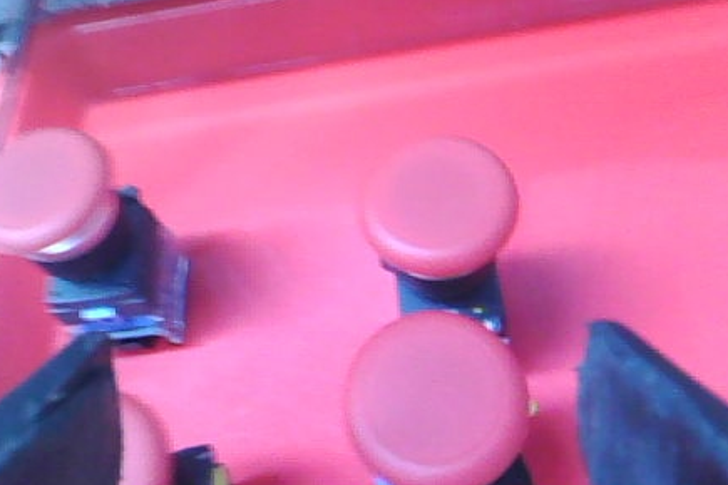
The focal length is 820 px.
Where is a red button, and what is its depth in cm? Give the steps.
Location: (439, 397)
Edge pixels: (347, 404), (526, 404)
Apparent span = 526 - 347 = 179 px
Physical span ≈ 3.7 cm
Distance = focal length × physical span / apparent span = 820 × 3.7 / 179 = 16.9 cm
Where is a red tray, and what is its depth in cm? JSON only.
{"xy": [673, 74], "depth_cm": 30.0}
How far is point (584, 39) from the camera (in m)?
0.314
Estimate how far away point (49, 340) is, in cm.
27.3
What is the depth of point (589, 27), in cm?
31.7
